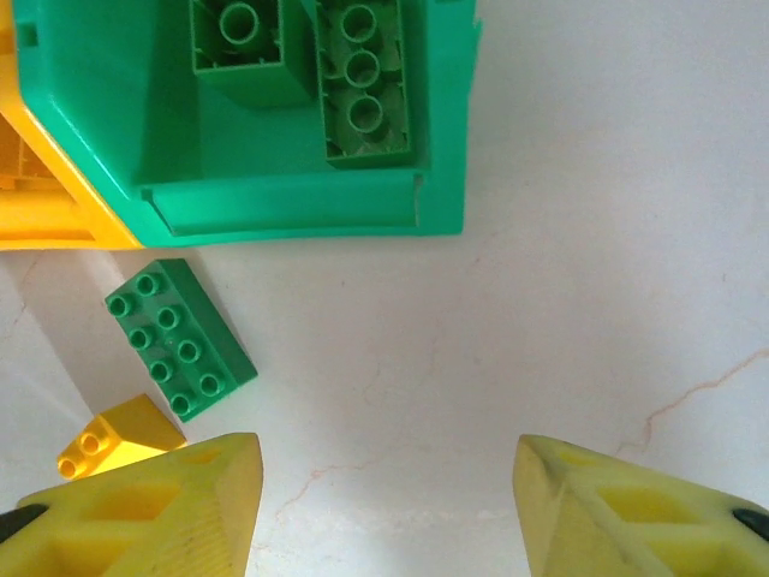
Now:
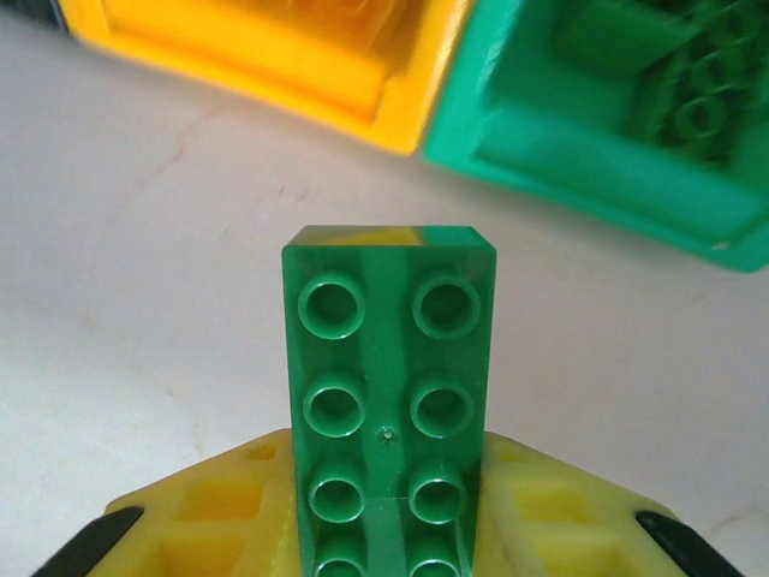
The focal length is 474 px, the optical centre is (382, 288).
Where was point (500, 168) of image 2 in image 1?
[201, 234]
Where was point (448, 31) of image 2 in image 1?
[65, 164]
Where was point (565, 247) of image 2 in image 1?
[337, 261]
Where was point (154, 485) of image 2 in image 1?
on the gripper
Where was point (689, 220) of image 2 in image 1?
[371, 212]
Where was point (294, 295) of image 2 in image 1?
moved
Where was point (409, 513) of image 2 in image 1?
moved
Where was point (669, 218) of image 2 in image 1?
[356, 216]
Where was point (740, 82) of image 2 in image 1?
[387, 67]
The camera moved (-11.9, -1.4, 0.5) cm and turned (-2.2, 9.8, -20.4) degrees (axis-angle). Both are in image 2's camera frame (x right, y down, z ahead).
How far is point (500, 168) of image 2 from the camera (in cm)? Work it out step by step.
Match in image 1: (201, 234)
Lens distortion: small
Without the rotation = (201, 234) rotated by (2.2, -9.8, 20.4) degrees = (138, 130)
Parallax in x = 138 - 500 = -362 px
Pixels from centre = 138 - 382 = -244 px
Depth = (focal length · move right - pixels from centre · move ahead) / parallax = (474 · (-11.9) - (-244) · 0.5) / (-362) = (-5640.6 - (-122)) / (-362) = -5518.6 / (-362) = 15.2 cm
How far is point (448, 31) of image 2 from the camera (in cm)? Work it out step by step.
Match in image 1: (65, 164)
Lens distortion: small
Without the rotation = (65, 164) rotated by (2.2, -9.8, 20.4) degrees = (7, -8)
Parallax in x = 7 - 448 = -441 px
Pixels from centre = 7 - 382 = -375 px
Depth = (focal length · move right - pixels from centre · move ahead) / parallax = (474 · (-11.9) - (-375) · 0.5) / (-441) = (-5640.6 - (-187.5)) / (-441) = -5453.1 / (-441) = 12.4 cm
